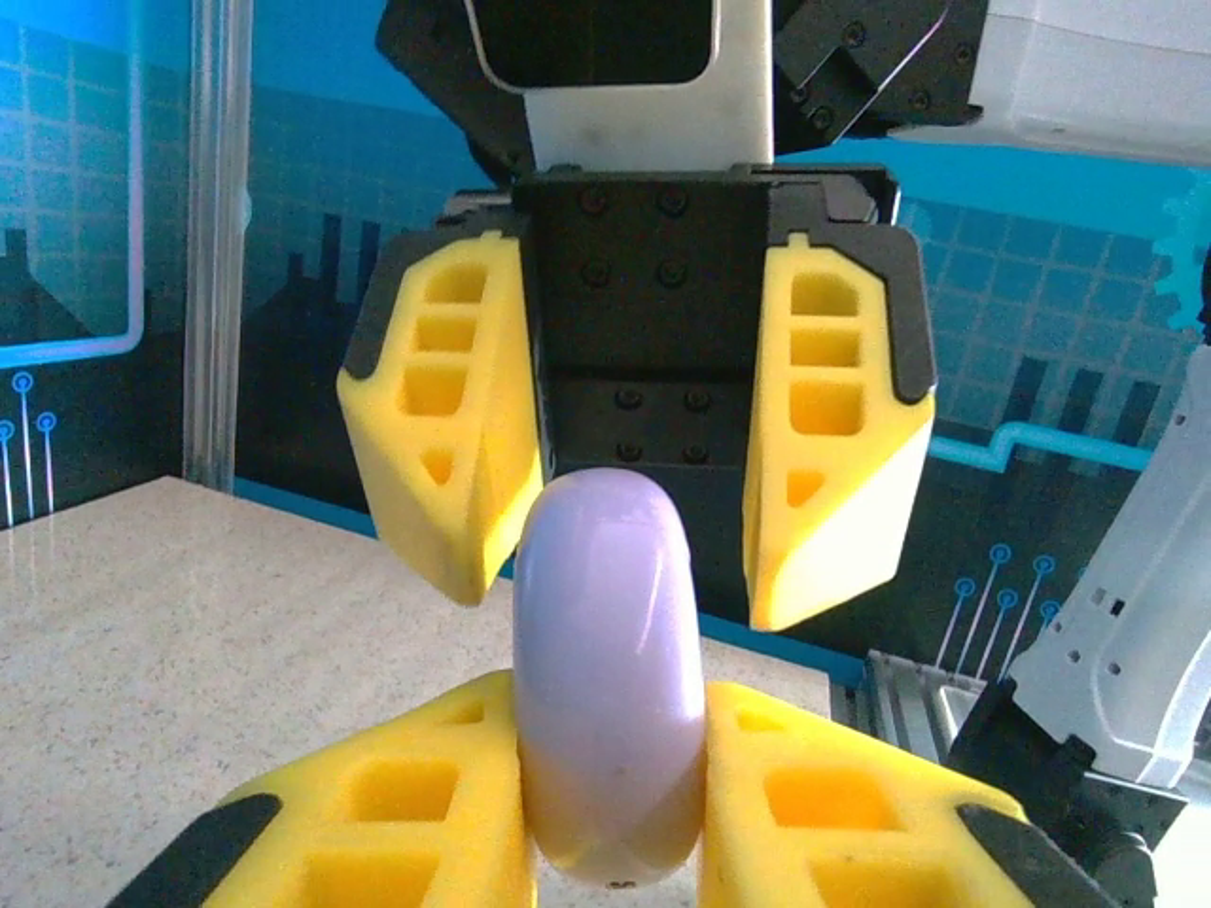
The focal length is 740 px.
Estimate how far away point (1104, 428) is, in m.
0.60
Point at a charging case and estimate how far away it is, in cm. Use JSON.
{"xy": [606, 700], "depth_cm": 6.9}
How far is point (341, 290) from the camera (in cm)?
75.3
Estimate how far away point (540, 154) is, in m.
0.16
